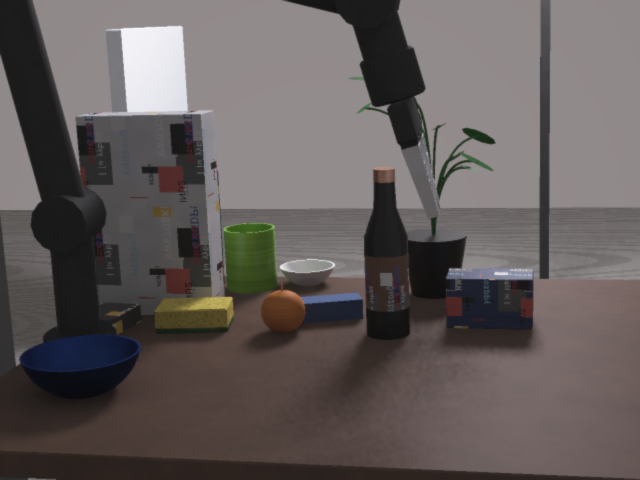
**what depth is the surface at (478, 298) at
a) 1.5 m b) 2.1 m c) 3.1 m**
a

**i need the depth for the bowl @ (81, 358)
a) 1.3 m b) 2.9 m**
a

**Is the surface at (208, 114) more in the foreground than the surface at (381, 31)?
a) Yes b) No**
b

**How far away from the viewer does the surface at (382, 367) sit?
a) 2.4 m b) 1.3 m**
b

**Find the distance between the box @ (489, 298) and the camera.
a) 3.2 m b) 1.4 m c) 2.2 m**
b

